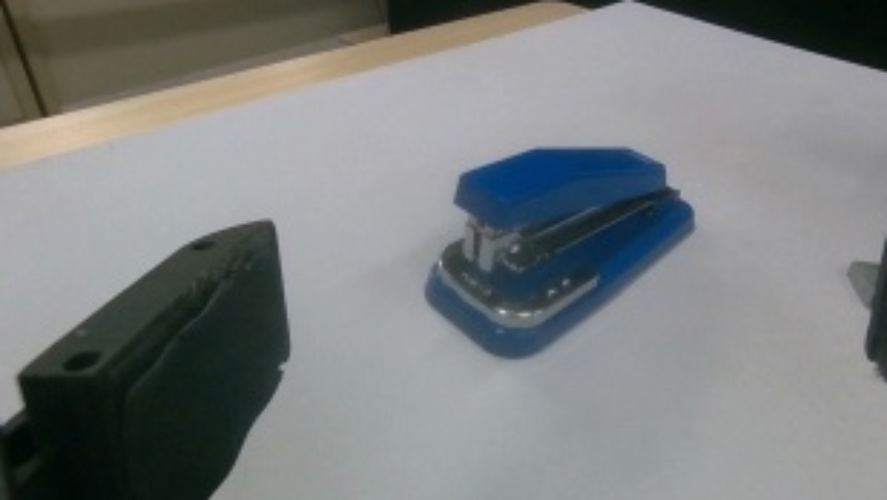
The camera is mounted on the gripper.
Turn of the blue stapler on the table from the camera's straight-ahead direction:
50°
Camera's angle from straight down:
53°
